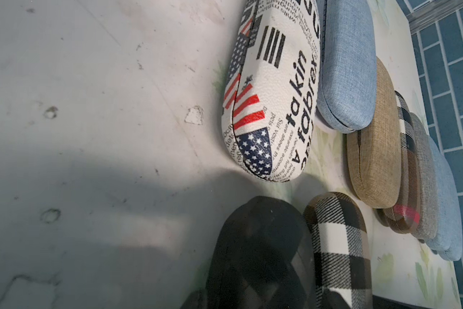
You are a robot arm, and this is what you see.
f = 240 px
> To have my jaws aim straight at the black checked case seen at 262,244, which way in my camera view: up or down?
Up
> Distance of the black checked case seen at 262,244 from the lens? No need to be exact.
Roughly 10 centimetres
